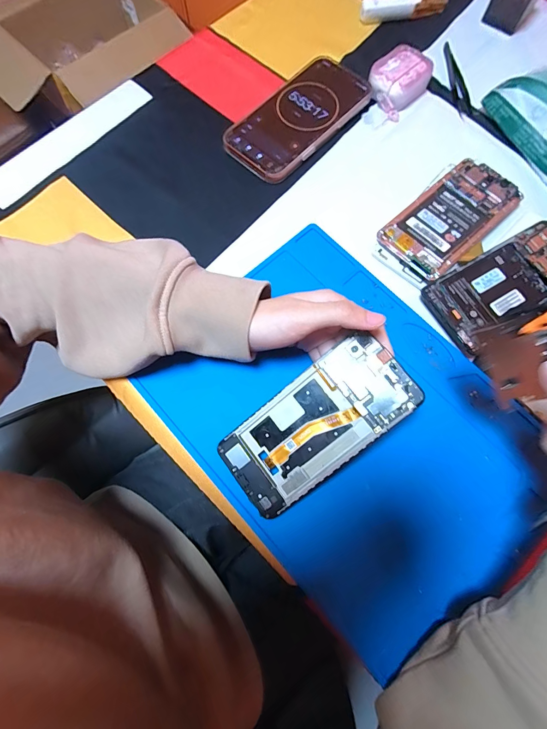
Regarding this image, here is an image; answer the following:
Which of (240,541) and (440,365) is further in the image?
(240,541)

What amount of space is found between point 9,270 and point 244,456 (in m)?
0.23

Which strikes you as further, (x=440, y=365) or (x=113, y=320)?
(x=440, y=365)

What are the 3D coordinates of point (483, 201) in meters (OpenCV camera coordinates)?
(0.203, -0.158, 0.330)

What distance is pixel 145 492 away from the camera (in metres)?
0.51

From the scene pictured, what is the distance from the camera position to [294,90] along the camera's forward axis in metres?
0.37

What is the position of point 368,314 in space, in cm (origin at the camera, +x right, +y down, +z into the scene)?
(6.4, -3.4, 22.8)

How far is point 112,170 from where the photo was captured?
359 mm

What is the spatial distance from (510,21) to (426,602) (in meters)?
0.64

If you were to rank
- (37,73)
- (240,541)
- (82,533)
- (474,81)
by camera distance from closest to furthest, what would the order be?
(82,533) < (474,81) < (240,541) < (37,73)

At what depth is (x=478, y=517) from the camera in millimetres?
263

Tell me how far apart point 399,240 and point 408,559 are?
27.1cm

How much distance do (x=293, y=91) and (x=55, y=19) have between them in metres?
0.79

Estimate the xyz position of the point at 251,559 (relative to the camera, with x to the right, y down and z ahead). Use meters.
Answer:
(-0.035, 0.310, 0.540)

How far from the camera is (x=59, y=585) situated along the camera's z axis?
0.29 m

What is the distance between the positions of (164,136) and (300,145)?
147 millimetres

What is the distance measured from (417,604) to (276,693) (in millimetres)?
381

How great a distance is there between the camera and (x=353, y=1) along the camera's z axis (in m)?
0.44

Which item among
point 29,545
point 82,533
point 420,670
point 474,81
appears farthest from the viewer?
point 474,81

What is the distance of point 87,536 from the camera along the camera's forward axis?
1.002 feet

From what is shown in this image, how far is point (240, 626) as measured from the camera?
1.494ft

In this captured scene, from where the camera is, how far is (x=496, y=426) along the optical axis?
0.28 meters
